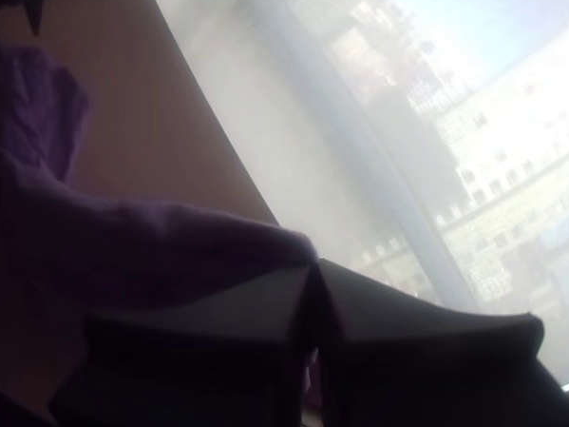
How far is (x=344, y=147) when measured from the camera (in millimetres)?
680

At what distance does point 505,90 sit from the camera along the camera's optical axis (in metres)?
0.48

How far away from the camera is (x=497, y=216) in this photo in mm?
554

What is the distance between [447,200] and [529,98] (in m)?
0.27

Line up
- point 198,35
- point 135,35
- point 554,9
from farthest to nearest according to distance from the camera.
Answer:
point 198,35 → point 135,35 → point 554,9

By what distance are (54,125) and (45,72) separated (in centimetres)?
9.9

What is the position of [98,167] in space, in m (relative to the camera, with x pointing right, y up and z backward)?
(-0.276, 0.060, -0.422)

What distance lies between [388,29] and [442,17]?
0.380 feet

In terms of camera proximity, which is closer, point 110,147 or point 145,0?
point 110,147

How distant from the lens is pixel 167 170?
1.682 ft

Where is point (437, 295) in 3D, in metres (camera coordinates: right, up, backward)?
(0.336, -0.190, -0.658)

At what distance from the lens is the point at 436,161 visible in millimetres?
593

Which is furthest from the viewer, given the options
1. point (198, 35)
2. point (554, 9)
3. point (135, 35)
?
point (198, 35)

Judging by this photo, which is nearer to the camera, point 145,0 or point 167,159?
point 167,159

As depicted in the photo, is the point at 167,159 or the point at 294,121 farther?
the point at 294,121

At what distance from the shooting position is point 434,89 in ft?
1.83

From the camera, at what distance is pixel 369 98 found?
628 mm

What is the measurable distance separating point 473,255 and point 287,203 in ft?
1.41

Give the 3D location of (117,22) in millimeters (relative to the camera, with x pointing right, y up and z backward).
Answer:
(-379, 400, -554)

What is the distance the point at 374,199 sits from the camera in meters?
0.68

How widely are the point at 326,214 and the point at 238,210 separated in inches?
9.02

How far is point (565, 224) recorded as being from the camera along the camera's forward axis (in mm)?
477

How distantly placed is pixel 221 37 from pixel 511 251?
86.9cm
